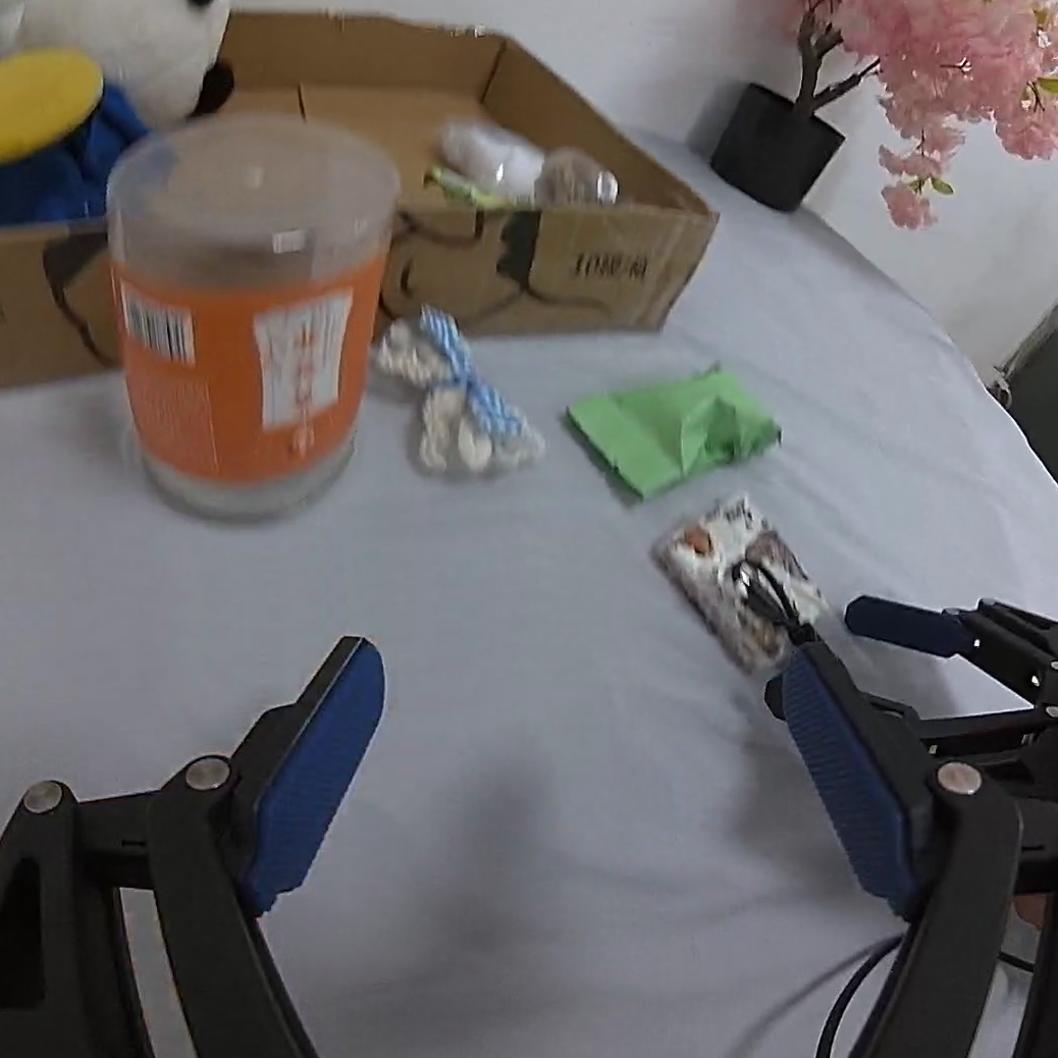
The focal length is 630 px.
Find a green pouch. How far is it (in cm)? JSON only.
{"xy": [675, 429], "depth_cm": 25.7}
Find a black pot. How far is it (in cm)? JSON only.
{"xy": [782, 144], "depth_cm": 55.4}
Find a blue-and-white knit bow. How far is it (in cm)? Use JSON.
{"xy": [456, 404], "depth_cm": 22.2}
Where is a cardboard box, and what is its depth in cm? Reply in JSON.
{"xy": [558, 281], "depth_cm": 27.5}
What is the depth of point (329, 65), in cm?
39.5
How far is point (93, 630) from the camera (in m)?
0.140
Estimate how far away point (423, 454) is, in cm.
21.8
